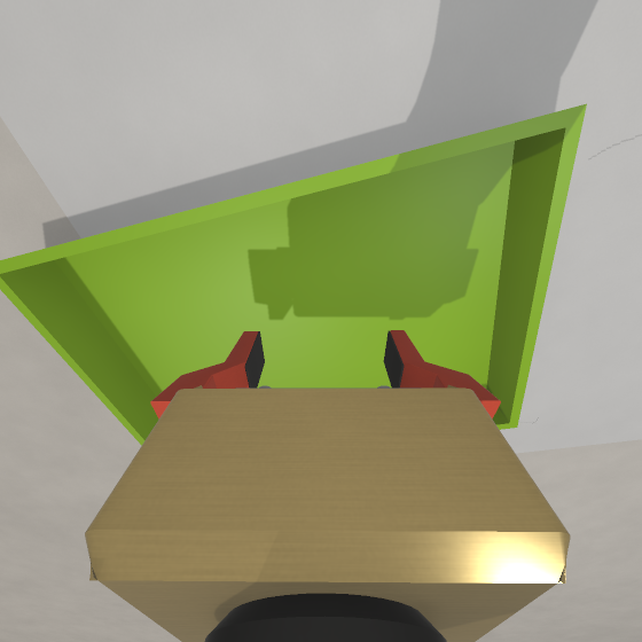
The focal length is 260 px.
Range to the spot at [128, 307] in cm? 15.0 cm.
Range to the tray at [321, 274] in cm? 13.8 cm.
Range to the spot at [2, 394] in cm? 19.3 cm.
Range to the spot at [93, 67] in cm? 10.1 cm.
Range to the spot at [574, 459] in cm? 22.0 cm.
Range to the spot at [87, 0] in cm? 9.2 cm.
Need the camera-distance difference: the spot at [542, 615] minus the spot at [453, 51]. Answer in cm. 33.2 cm.
Distance of the spot at [2, 394] relative to the tray at [321, 274] in cm? 26.0 cm.
